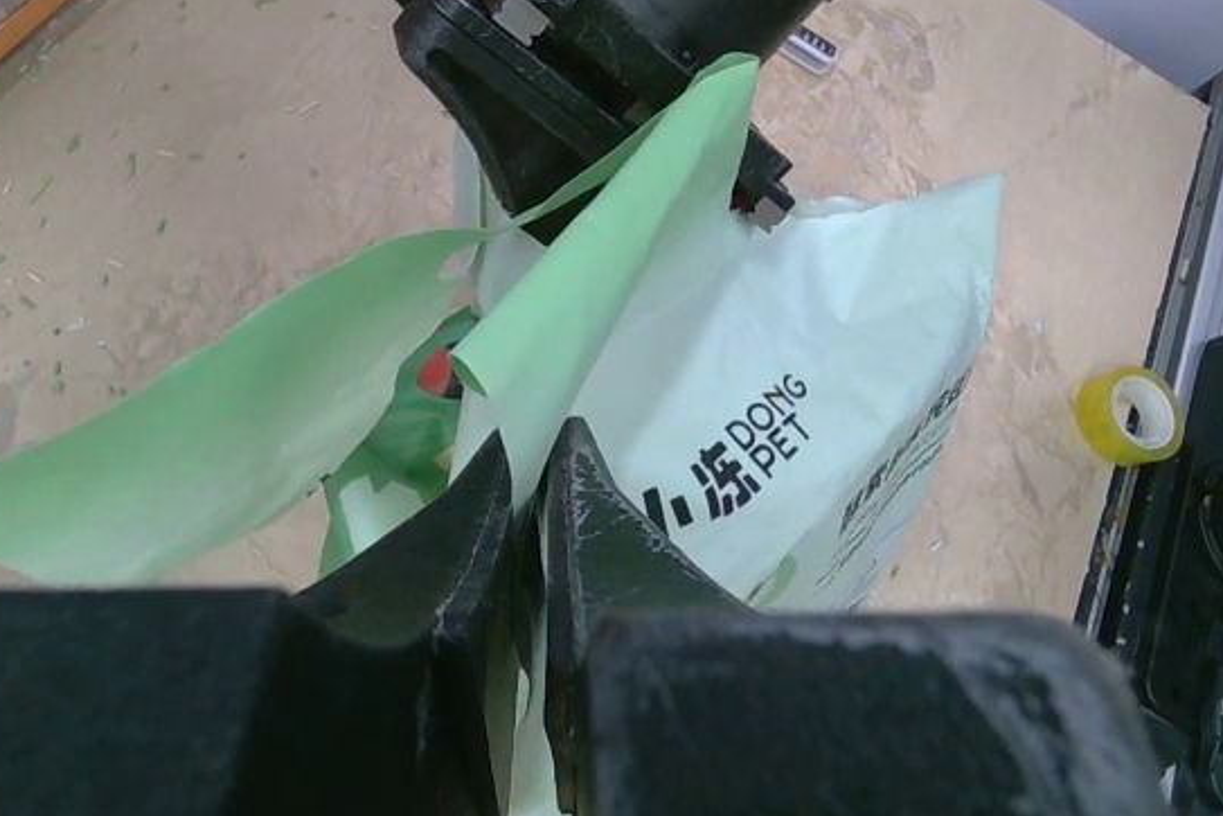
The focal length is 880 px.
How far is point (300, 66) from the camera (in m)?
0.404
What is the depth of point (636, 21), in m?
0.179
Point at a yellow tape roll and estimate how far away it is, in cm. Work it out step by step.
Location: (1127, 406)
Edge pixels: (1084, 432), (1178, 401)
Apparent span = sqrt((1178 - 1084)**2 + (432 - 401)**2) = 99 px
True span ~ 5.1 cm
Distance = focal length * true span / apparent span = 880 * 5.1 / 99 = 45.3 cm
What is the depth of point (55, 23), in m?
0.383
